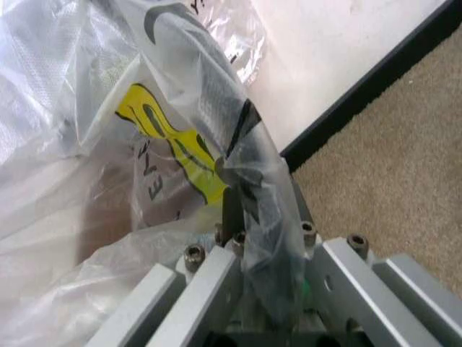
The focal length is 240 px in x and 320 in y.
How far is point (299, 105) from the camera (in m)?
0.44
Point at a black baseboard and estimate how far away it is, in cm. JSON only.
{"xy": [445, 19], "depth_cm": 41.4}
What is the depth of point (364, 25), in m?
0.40
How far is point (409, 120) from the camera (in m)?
0.40
